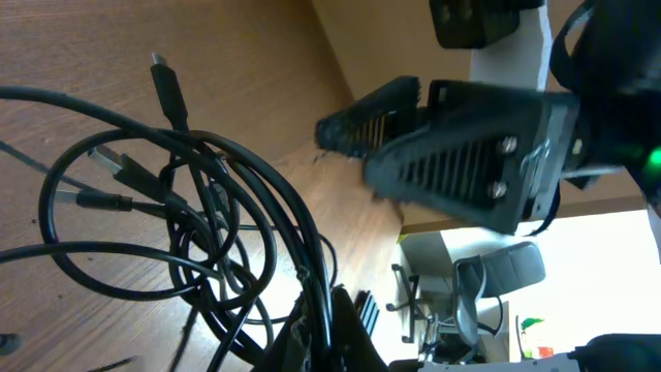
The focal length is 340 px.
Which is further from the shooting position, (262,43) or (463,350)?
(463,350)

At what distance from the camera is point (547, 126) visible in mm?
145

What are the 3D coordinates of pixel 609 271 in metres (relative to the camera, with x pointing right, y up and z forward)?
(1.814, -0.551, 2.158)

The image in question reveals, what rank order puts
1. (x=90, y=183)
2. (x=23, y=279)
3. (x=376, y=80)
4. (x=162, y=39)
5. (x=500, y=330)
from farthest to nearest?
(x=500, y=330), (x=376, y=80), (x=162, y=39), (x=90, y=183), (x=23, y=279)

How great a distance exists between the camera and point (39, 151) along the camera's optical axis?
293 mm

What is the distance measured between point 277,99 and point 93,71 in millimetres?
297

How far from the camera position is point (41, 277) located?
0.276 metres

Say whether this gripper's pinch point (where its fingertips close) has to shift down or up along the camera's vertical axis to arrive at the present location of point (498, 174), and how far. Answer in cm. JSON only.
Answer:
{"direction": "up", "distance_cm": 4.0}

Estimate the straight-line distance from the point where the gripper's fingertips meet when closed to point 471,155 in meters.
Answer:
0.098

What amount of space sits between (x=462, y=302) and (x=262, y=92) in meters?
2.369

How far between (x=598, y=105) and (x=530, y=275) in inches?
101.55

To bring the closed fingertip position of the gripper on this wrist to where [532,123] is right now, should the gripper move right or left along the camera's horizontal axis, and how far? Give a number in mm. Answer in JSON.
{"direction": "right", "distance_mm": 88}

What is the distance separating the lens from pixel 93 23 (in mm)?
355

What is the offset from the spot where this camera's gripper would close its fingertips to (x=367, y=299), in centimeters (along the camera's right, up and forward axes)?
(7.4, -19.4, 58.3)

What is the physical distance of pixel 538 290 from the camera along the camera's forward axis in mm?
2453

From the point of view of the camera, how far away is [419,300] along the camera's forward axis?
3.003m

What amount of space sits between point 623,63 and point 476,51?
77 millimetres

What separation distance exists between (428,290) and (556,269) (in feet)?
3.454

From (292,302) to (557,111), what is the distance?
18.10 inches

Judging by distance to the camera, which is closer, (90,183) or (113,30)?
(90,183)

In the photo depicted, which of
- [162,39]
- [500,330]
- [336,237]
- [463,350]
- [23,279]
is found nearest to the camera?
[23,279]

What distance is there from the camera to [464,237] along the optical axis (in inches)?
102.86

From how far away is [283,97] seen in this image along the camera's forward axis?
61.5 centimetres

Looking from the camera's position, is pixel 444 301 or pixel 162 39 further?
pixel 444 301

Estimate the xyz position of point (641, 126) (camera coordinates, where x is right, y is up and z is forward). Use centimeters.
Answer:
(19.5, 3.8, 20.8)

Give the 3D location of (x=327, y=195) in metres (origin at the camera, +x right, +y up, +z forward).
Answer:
(-0.006, -0.018, 0.670)

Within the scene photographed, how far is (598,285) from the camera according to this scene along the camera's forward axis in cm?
224.0
